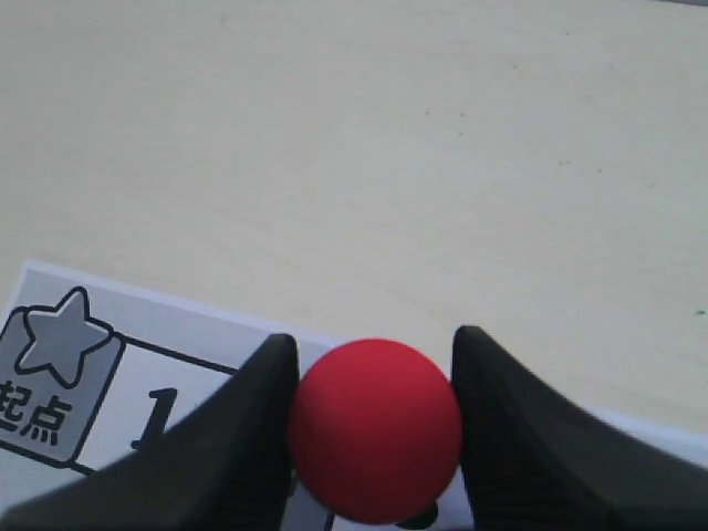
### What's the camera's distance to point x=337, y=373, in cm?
10.7 cm

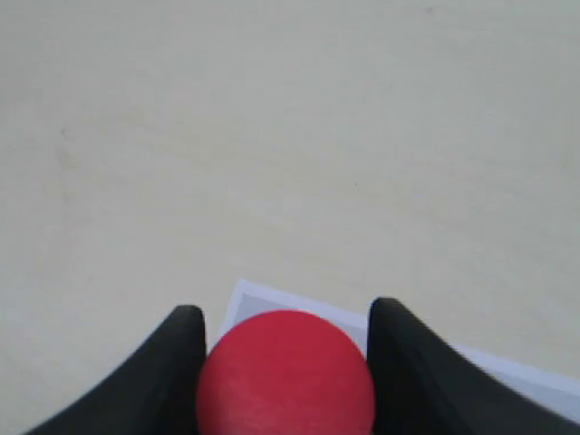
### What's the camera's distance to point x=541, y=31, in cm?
23.3 cm

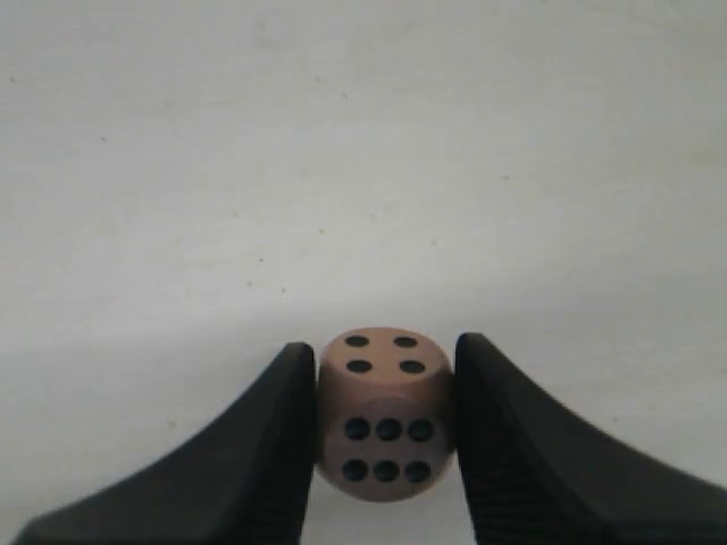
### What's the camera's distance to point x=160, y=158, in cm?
21.5 cm

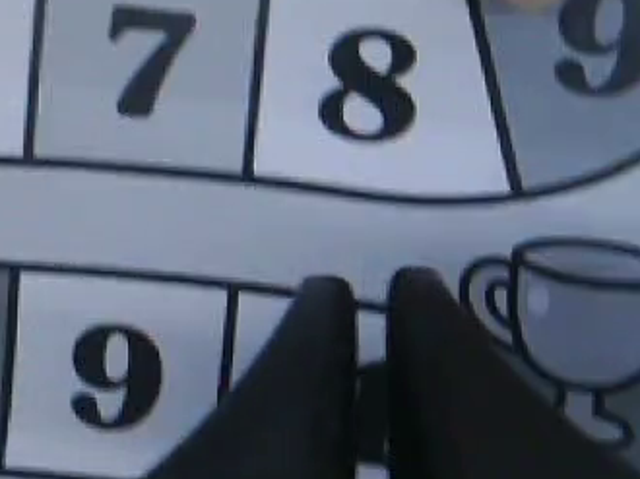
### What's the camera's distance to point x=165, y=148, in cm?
19.5 cm

